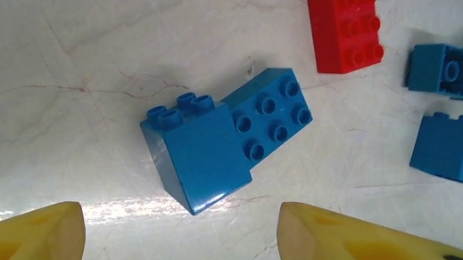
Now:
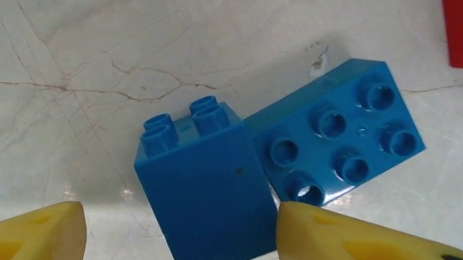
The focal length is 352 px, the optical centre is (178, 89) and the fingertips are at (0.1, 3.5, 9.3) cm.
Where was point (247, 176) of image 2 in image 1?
[228, 138]
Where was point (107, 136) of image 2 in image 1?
[114, 126]
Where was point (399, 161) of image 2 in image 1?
[301, 127]
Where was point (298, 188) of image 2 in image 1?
[251, 147]
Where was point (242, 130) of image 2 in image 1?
[225, 109]
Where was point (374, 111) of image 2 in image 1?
[289, 97]
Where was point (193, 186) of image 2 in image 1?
[198, 146]
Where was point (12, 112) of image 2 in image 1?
[39, 110]
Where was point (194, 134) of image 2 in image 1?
[194, 113]
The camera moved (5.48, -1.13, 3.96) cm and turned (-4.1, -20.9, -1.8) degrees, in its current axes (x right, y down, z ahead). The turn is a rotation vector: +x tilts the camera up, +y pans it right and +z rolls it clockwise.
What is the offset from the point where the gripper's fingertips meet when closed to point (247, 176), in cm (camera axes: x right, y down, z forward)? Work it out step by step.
Same point in image 1: (228, 138)
Lens distortion: small
Without the rotation = (228, 138) rotated by (4.1, 20.9, 1.8) degrees = (370, 121)
Disparity in x = 370 - 247 = 123 px
Pixels from centre = 370 - 178 = 192 px
Depth = (focal length * move right - pixels from centre * move ahead) / disparity = (352 * 5.48 - 192 * 3.96) / 123 = (1928.96 - 760.32) / 123 = 1168.64 / 123 = 9.5 cm
Right of the camera = (x - centre x) * depth / focal length = (247 - 178) * 9.5 / 352 = 1.9 cm
Down from the camera = (y - centre y) * depth / focal length = (176 - 89) * 9.5 / 352 = 2.3 cm
From the fingertips = (right, down, depth) - fingertips = (1.9, 2.3, 9.5) - (0.1, 3.5, 9.3) = (1.8, -1.2, 0.2) cm
If I closed now, would that point be between the fingertips? maybe
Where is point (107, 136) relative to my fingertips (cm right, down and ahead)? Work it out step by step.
Same point in image 1: (114, 126)
Lens distortion: small
Without the rotation = (114, 126) rotated by (4.1, 20.9, 1.8) degrees = (243, 100)
Disparity in x = 243 - 107 = 136 px
Pixels from centre = 243 - 178 = 65 px
Depth = (focal length * move right - pixels from centre * move ahead) / disparity = (352 * 5.48 - 65 * 3.96) / 136 = (1928.96 - 257.4) / 136 = 1671.56 / 136 = 12.3 cm
Right of the camera = (x - centre x) * depth / focal length = (107 - 178) * 12.3 / 352 = -2.5 cm
Down from the camera = (y - centre y) * depth / focal length = (136 - 89) * 12.3 / 352 = 1.6 cm
From the fingertips = (right, down, depth) - fingertips = (-2.5, 1.6, 12.3) - (0.1, 3.5, 9.3) = (-2.6, -1.9, 3.0) cm
If I closed now, would that point be between the fingertips? no
